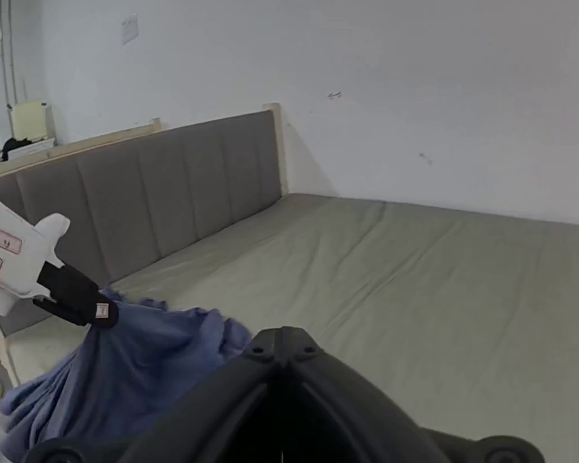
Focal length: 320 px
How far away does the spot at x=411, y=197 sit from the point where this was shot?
About 109.4 cm

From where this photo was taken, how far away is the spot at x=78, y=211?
About 66.7 cm

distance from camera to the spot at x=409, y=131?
About 100.7 cm

